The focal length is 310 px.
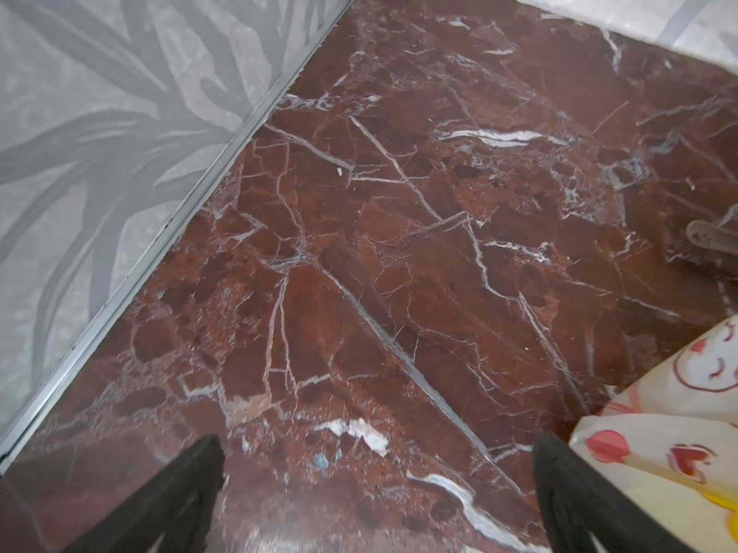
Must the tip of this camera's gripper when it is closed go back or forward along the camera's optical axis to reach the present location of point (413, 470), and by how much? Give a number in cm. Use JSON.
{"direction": "forward", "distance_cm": 12.1}

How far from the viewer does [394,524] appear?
8.16 inches

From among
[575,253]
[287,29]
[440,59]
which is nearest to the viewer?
[575,253]

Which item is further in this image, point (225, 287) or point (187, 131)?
point (187, 131)

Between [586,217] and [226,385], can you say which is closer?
[226,385]

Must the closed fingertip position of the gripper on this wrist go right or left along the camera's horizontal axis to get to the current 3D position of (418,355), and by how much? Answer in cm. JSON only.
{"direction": "right", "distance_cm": 3.6}

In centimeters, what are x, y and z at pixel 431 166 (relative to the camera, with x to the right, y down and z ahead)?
(5.9, -9.9, 29.5)

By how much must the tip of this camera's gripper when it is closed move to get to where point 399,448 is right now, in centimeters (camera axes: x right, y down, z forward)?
(2.0, 6.4, 12.6)

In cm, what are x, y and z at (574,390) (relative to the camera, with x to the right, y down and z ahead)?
(15.4, 7.9, 22.8)

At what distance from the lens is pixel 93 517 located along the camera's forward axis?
0.216 metres

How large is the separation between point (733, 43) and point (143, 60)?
1.946 feet

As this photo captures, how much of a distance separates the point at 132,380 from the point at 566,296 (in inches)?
13.75

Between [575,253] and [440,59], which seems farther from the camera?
[440,59]

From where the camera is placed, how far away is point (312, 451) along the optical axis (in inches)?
8.77

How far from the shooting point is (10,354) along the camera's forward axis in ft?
0.866

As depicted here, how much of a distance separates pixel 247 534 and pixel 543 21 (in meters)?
0.537

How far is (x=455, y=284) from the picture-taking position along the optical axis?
25.7 centimetres

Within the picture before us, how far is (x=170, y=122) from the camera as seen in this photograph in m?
0.302

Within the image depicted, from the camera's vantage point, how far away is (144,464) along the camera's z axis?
22.5 centimetres

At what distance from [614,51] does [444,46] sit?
0.184 metres

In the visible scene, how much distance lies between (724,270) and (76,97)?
1.728ft

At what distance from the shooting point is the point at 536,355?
0.237 m

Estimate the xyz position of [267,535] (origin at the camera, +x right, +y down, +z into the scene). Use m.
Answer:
(-0.067, 0.162, 0.208)

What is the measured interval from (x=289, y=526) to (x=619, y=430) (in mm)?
214

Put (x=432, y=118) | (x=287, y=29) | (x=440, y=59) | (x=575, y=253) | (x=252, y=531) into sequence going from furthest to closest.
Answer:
(x=287, y=29)
(x=440, y=59)
(x=432, y=118)
(x=575, y=253)
(x=252, y=531)

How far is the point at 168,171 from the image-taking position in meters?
0.320

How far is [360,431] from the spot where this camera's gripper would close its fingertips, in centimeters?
14.2
